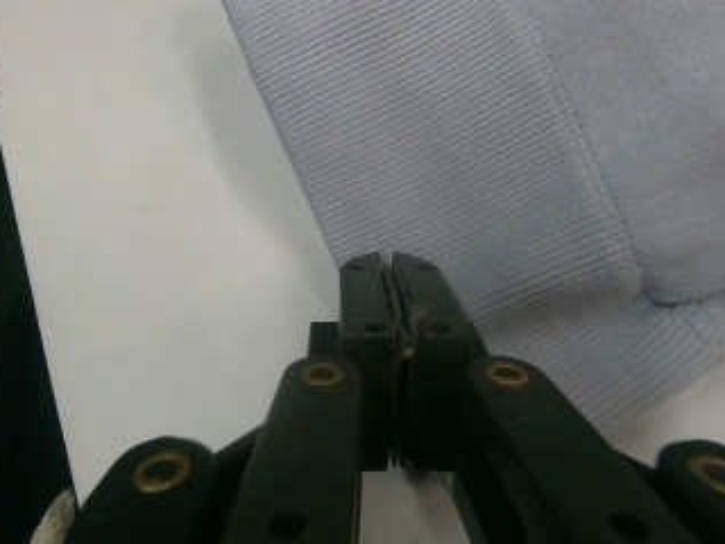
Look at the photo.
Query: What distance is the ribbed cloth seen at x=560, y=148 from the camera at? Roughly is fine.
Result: I'd estimate 10 centimetres.
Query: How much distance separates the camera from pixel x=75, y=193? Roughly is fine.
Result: That's 13 centimetres.
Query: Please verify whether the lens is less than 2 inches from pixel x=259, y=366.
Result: No.
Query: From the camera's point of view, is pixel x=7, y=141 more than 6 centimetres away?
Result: Yes.
